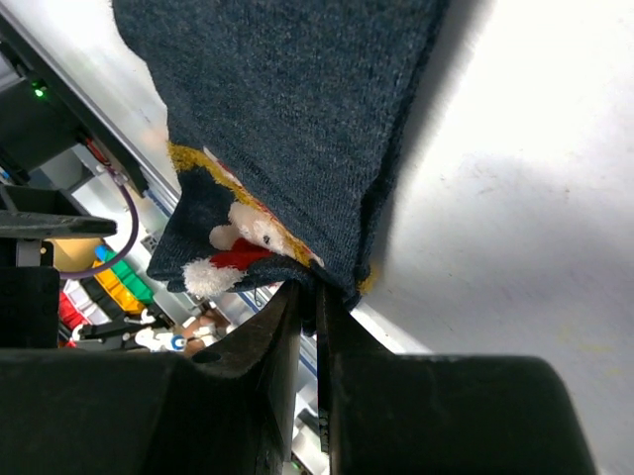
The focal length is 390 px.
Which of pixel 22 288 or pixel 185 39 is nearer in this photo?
pixel 185 39

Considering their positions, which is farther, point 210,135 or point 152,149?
point 152,149

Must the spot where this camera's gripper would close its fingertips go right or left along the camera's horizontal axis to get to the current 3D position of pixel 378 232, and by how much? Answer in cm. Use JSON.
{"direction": "right", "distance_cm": 1.9}

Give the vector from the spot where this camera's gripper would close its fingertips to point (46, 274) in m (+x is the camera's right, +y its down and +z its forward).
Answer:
(-0.130, 0.001, 0.037)

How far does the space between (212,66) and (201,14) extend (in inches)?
0.45

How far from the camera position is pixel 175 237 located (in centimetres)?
15.0

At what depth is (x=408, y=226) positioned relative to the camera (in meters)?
0.088

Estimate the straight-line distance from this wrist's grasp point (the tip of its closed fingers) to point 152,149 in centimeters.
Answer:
15.6

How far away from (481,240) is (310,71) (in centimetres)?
4.4

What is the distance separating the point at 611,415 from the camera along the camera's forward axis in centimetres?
8.0

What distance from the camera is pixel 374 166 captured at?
0.072 meters

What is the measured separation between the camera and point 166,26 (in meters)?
0.082

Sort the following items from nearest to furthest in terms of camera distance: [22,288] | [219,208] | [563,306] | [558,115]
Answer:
[558,115] → [563,306] → [219,208] → [22,288]

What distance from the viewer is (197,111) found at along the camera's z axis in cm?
10.0

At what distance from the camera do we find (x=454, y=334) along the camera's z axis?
0.357 ft

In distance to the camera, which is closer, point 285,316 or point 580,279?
point 580,279

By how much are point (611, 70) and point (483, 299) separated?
0.183 ft

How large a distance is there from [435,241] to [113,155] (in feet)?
1.016

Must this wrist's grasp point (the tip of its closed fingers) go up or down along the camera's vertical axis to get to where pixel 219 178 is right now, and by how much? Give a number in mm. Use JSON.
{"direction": "up", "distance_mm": 39}

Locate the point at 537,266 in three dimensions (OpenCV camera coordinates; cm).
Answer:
(3.7, 0.5, 6.7)

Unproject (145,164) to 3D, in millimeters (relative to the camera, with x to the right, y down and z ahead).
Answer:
(-137, -54, 295)

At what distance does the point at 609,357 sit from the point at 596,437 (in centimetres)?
3.5

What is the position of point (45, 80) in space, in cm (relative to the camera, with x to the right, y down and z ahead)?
(-22.6, -12.5, 31.1)

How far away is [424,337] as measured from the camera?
0.126m

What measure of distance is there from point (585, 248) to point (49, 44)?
13.17 inches

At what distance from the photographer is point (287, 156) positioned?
87 millimetres

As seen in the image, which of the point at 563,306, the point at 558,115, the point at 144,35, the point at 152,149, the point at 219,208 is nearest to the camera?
the point at 558,115
